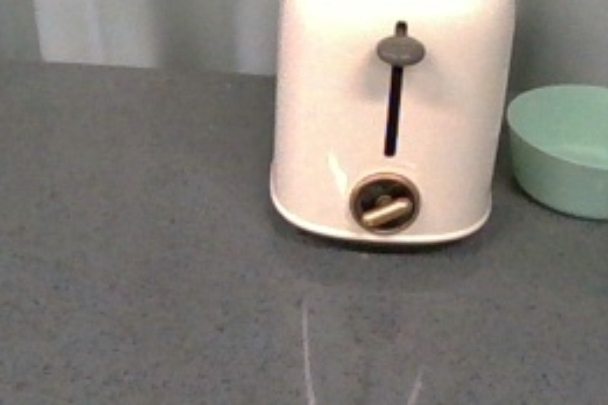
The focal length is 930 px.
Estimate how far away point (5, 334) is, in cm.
49.1
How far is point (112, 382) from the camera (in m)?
0.460
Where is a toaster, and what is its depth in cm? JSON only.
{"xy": [394, 45], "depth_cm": 46.2}
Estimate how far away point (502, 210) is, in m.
0.605
